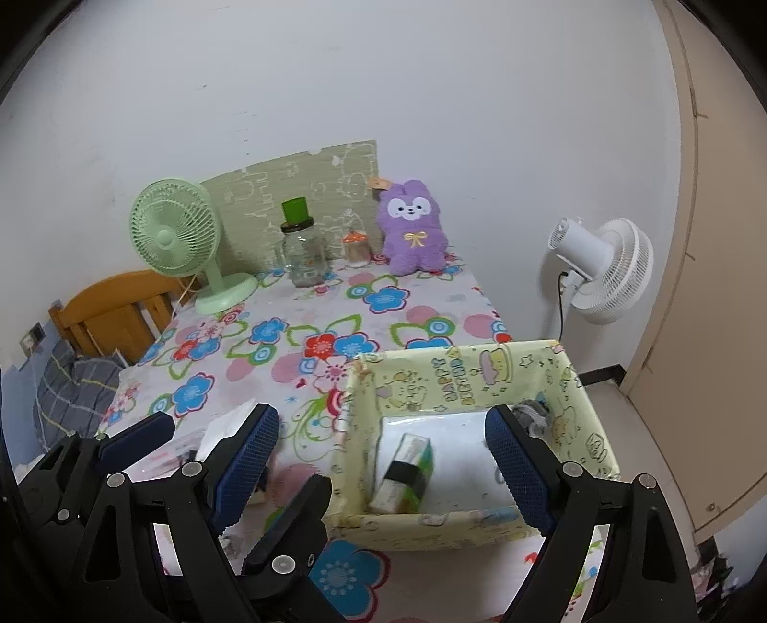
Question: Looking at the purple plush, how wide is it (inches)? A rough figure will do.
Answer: 5 in

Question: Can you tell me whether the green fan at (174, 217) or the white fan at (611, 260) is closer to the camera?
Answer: the green fan

